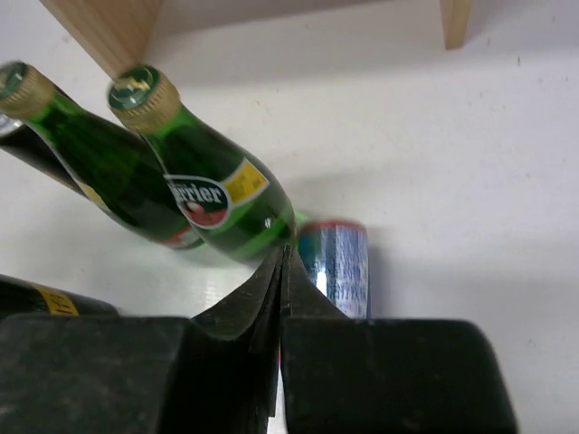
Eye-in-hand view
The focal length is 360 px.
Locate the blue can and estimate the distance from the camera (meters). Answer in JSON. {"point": [336, 266], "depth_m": 0.219}
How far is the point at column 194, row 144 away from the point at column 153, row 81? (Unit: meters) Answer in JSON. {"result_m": 0.035}
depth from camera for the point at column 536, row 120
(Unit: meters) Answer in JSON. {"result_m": 0.300}
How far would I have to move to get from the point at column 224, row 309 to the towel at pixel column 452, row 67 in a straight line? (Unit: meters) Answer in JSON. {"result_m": null}
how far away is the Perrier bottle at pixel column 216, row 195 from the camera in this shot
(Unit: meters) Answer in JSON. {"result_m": 0.197}
